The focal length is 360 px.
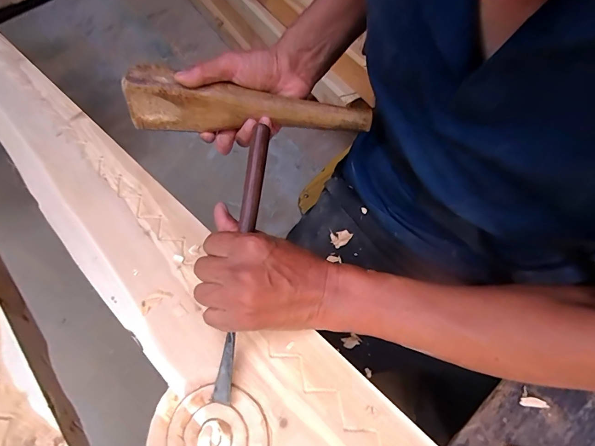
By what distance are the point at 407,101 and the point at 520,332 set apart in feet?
0.69

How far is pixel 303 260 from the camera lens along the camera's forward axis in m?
0.33

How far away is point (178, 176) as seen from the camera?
4.005 ft

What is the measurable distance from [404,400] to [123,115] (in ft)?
4.79

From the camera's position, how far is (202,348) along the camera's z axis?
348 mm

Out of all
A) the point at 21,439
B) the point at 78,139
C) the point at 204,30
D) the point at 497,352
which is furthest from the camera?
the point at 204,30

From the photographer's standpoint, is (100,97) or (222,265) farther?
(100,97)

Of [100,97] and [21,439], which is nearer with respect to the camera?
[21,439]

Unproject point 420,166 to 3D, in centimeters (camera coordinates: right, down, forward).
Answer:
(12.2, -5.6, 35.8)

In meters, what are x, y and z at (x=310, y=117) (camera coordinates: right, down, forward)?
(0.014, -0.121, 0.415)

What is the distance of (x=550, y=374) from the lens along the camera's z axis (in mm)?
266

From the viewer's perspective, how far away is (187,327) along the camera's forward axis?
0.36 metres

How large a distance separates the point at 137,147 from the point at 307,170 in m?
0.72

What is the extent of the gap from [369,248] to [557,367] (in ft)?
0.78

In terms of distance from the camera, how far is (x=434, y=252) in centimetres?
42.3

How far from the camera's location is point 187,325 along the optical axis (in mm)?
361

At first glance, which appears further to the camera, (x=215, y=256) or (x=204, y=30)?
(x=204, y=30)

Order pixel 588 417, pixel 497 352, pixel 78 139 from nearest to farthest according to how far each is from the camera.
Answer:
1. pixel 497 352
2. pixel 588 417
3. pixel 78 139

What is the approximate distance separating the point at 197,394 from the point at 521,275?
1.185 ft

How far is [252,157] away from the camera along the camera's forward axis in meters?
0.35

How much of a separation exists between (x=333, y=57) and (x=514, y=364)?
37.8cm

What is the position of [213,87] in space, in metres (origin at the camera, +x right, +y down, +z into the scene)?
(-0.092, -0.148, 0.396)

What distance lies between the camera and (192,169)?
125.0cm
